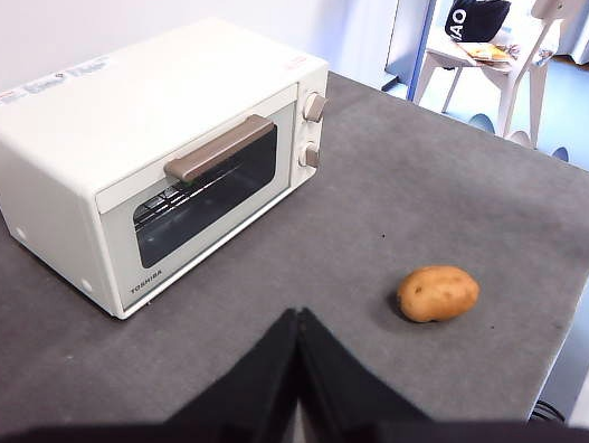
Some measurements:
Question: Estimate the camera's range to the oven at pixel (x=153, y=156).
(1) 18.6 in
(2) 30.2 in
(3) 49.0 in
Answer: (1) 18.6 in

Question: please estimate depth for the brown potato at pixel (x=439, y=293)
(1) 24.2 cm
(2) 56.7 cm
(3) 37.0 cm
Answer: (2) 56.7 cm

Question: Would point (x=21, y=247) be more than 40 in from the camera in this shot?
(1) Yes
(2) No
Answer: (2) No

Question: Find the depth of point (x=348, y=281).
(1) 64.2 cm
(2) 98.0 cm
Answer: (1) 64.2 cm

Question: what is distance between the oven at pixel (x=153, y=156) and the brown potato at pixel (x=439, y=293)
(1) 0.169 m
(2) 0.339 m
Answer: (2) 0.339 m

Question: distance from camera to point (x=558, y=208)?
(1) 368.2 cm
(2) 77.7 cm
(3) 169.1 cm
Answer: (2) 77.7 cm

